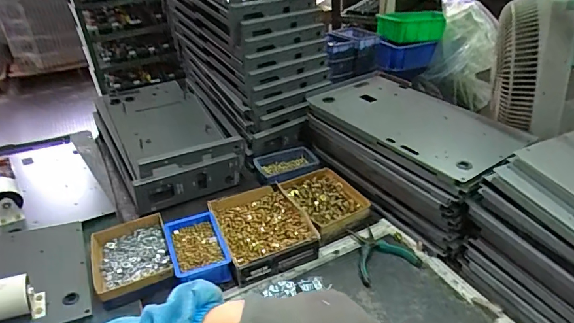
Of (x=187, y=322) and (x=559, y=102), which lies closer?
(x=187, y=322)

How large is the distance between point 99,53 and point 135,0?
0.916ft

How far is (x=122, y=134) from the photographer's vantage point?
1.084m

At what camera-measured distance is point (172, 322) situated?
13.05 inches

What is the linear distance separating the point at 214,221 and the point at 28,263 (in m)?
0.354

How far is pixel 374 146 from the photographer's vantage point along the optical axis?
0.804 metres

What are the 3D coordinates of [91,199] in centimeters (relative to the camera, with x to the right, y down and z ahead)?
(-46.9, 9.0, 97.3)

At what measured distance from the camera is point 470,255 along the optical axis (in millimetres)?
734

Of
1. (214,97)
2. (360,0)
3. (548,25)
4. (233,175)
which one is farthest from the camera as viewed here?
(360,0)

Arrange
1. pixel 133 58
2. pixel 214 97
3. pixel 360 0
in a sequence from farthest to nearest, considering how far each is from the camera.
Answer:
pixel 360 0 → pixel 133 58 → pixel 214 97

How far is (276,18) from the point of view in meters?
0.952

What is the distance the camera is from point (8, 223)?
87.5 centimetres

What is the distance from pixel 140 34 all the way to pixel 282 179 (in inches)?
43.64

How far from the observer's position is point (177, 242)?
0.787 metres

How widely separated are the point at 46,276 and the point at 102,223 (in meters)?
0.144

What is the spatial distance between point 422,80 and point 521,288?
88.9cm

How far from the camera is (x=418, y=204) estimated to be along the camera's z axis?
78.3cm

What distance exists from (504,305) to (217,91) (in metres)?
0.839

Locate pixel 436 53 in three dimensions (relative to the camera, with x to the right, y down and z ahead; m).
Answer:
(0.507, -0.367, 1.379)

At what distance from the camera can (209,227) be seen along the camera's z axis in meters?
0.815

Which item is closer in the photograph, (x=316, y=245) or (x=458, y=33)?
(x=316, y=245)

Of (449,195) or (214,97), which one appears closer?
(449,195)

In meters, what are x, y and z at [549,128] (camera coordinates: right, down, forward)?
(0.553, -0.070, 0.856)
